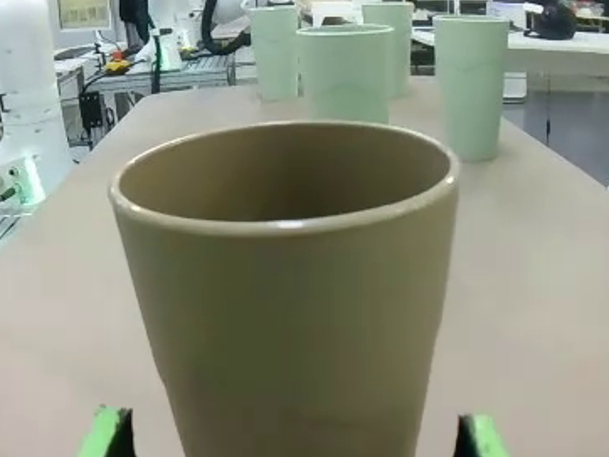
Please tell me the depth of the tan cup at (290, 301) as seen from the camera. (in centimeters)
12.1 centimeters from the camera.
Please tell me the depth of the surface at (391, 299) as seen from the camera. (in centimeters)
12.9 centimeters from the camera.
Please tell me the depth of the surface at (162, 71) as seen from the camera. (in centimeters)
246.0 centimeters from the camera.
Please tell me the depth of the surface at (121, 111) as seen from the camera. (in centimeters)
278.5 centimeters from the camera.
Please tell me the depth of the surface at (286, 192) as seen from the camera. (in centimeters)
19.6 centimeters from the camera.
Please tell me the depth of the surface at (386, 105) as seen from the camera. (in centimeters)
52.8 centimeters from the camera.
